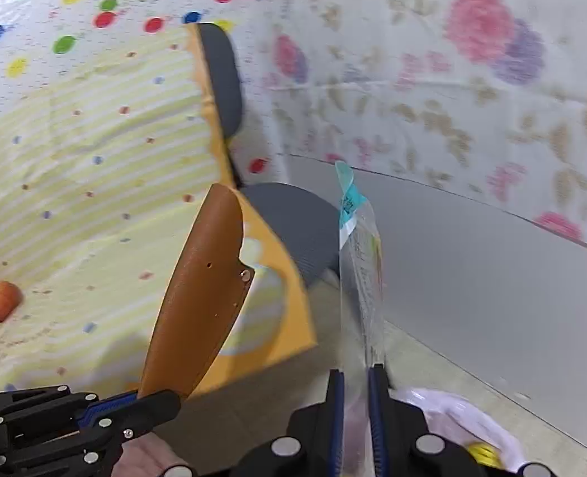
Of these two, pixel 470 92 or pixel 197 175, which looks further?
pixel 197 175

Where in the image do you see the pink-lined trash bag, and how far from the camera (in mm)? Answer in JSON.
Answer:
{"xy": [464, 423], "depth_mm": 319}

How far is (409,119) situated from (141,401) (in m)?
0.544

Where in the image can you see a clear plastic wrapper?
(360, 265)

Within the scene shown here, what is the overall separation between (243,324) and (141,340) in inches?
3.86

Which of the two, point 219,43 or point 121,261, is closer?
point 121,261

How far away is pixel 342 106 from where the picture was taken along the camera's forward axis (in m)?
0.661

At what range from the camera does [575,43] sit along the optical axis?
0.806ft

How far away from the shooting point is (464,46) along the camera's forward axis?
1.253 ft

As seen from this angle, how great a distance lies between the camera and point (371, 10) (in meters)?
0.487

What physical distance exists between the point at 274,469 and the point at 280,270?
263mm

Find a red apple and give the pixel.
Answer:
[1, 298]

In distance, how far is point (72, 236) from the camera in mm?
549

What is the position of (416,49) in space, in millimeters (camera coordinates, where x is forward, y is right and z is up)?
(455, 172, 303)

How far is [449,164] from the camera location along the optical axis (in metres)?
0.498

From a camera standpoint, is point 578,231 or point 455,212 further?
point 455,212

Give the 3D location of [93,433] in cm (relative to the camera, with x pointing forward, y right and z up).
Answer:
(11.8, -9.5, -8.0)

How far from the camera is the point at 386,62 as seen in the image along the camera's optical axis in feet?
1.694

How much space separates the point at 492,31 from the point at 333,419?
47.6 centimetres

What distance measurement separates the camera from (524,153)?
0.374 metres
